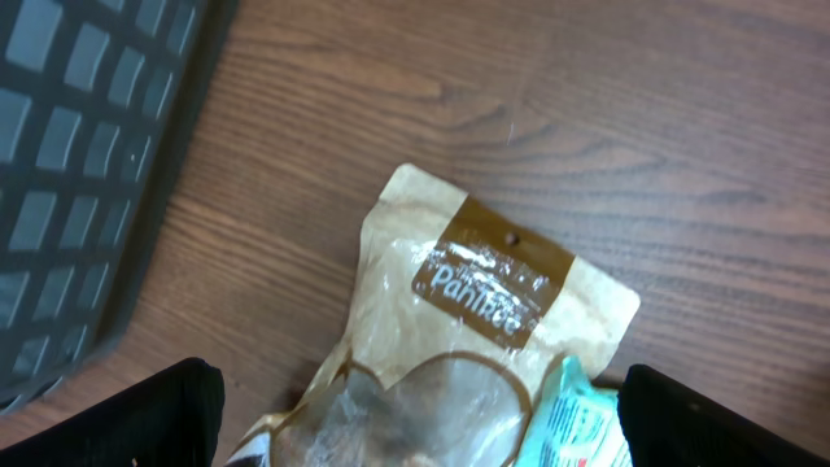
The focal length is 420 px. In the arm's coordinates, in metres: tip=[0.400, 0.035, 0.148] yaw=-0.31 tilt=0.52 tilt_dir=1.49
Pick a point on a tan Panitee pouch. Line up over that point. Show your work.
Tan Panitee pouch: pixel (480, 304)
Going straight down, the gripper lands at: (446, 310)
Offset right in the image ≈ 0.018 m
Offset up in the image ≈ 0.003 m
Image right, in the arm's axes = (cos(yaw), sin(yaw)) = (cos(-0.31), sin(-0.31)) = (0.952, -0.305)
Image up, in the arm's axes = (-sin(yaw), cos(yaw)) = (0.305, 0.952)
Move = offset right × image right + offset up × image up = 0.018 × (0.952, -0.305) + 0.003 × (0.305, 0.952) = (0.018, -0.003) m
Target = tip + move = (0.400, 0.035) + (0.018, -0.003) = (0.418, 0.032) m
Distance to move = √(0.018² + (-0.003)²) = 0.018 m
Lined up before the move (within 0.02 m)? 0.018 < 0.02, so yes
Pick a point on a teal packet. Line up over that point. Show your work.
Teal packet: pixel (575, 439)
Going straight down, the gripper lands at: (446, 310)
Offset right in the image ≈ 0.064 m
Offset up in the image ≈ -0.061 m
Image right, in the arm's axes = (cos(yaw), sin(yaw)) = (cos(-0.31), sin(-0.31)) = (0.952, -0.305)
Image up, in the arm's axes = (-sin(yaw), cos(yaw)) = (0.305, 0.952)
Move = offset right × image right + offset up × image up = 0.064 × (0.952, -0.305) + (-0.061) × (0.305, 0.952) = (0.042, -0.078) m
Target = tip + move = (0.400, 0.035) + (0.042, -0.078) = (0.442, -0.043) m
Distance to move = √(0.042² + (-0.078)²) = 0.089 m
Lined up before the move (within 0.02 m)? 0.089 ≥ 0.02, so no
